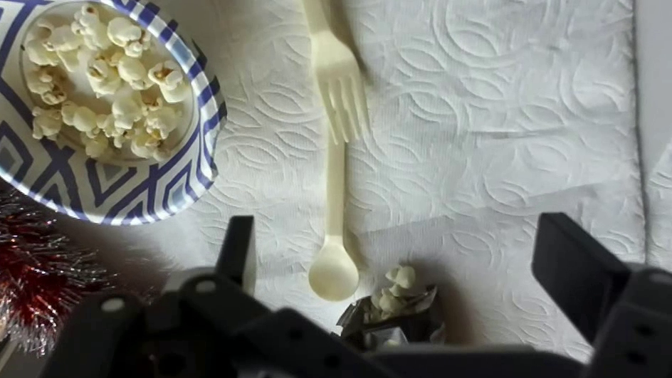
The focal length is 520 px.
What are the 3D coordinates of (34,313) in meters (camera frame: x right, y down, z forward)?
(-0.203, 0.084, 0.342)

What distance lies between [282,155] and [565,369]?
0.761 feet

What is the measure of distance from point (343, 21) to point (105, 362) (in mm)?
210

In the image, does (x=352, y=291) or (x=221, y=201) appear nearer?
(x=221, y=201)

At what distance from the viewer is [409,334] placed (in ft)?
1.142

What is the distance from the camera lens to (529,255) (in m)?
0.344

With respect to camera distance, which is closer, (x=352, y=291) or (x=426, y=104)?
(x=426, y=104)

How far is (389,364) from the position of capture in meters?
0.093

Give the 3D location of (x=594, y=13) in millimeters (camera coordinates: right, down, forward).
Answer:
(121, -83, 252)

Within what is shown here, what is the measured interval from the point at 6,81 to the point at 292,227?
18.6cm

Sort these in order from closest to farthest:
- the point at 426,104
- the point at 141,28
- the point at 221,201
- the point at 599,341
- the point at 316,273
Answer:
the point at 599,341
the point at 141,28
the point at 426,104
the point at 221,201
the point at 316,273

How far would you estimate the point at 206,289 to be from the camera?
0.368 ft

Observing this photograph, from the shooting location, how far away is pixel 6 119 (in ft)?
0.893

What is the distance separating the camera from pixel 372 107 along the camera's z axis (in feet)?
0.946

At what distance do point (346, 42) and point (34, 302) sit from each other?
269mm

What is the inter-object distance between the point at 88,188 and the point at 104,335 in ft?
0.767

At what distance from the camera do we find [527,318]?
0.384m

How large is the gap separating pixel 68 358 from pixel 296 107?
8.47 inches

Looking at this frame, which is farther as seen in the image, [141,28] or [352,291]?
[352,291]

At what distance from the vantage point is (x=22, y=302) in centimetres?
34.0

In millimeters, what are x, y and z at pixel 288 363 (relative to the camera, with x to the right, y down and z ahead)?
(-8, 28, 85)

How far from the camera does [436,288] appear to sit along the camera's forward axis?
36.3cm

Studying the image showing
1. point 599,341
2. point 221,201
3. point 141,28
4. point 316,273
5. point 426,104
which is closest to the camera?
point 599,341
